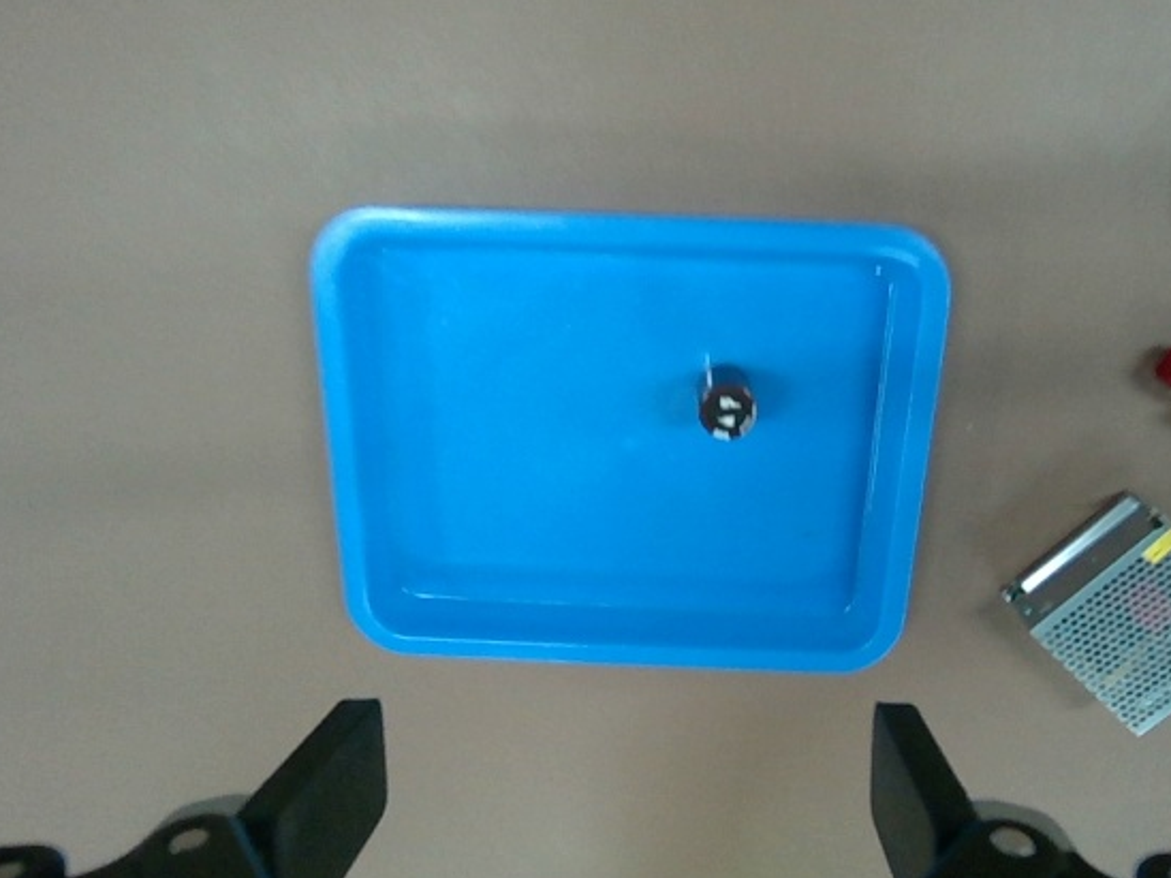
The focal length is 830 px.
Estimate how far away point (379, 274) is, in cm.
44.3
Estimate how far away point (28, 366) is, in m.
0.467
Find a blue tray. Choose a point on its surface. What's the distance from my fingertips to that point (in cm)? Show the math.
Where the fingertips would meet: pixel (627, 749), depth: about 16.4 cm
Blue tray: pixel (541, 503), depth: about 49.3 cm
Forward = object depth - fingertip depth = 49.3 - 16.4 = 32.9 cm
Right of the fingertips: about -7.2 cm
Down from the fingertips: about -2.3 cm
Total distance = sqrt(forward^2 + right^2 + down^2) = sqrt(32.9^2 + (-7.2)^2 + (-2.3)^2) = 33.8 cm
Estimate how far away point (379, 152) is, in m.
0.432
